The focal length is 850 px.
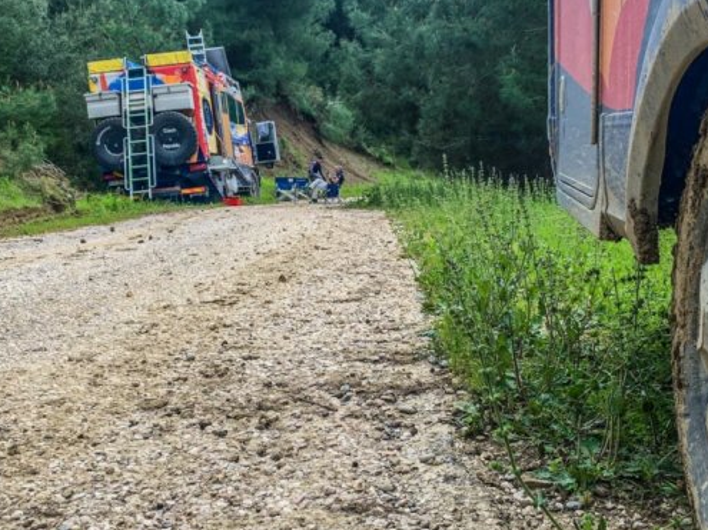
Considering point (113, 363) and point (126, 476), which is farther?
point (113, 363)

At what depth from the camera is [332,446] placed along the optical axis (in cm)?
279

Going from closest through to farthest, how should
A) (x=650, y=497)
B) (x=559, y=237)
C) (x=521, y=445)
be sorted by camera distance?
1. (x=650, y=497)
2. (x=521, y=445)
3. (x=559, y=237)

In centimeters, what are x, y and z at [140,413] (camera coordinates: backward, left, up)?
(-325, 81, -57)

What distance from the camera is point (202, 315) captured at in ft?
17.0

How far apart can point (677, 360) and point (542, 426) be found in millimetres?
776

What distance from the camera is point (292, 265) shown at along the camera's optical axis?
745cm

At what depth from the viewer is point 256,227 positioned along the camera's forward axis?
461 inches

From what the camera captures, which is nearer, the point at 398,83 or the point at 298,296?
the point at 298,296

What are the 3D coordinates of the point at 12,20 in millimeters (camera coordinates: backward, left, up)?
(-19450, 7802, 5582)

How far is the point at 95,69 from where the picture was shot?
19.2 metres

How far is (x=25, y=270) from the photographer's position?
7512 mm

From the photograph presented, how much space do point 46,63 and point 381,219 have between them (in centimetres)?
1040

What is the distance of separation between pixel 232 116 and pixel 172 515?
829 inches

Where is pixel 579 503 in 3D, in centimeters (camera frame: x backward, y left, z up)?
(-226, -60, -64)

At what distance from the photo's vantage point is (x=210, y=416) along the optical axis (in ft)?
10.4

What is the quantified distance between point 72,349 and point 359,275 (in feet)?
9.67

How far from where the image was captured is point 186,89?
19104 millimetres

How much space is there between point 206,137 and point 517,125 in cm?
707

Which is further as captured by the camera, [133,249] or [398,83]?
[398,83]

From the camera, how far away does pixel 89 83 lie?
19610 millimetres

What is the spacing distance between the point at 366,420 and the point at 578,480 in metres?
0.90

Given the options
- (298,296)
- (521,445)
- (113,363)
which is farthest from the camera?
(298,296)
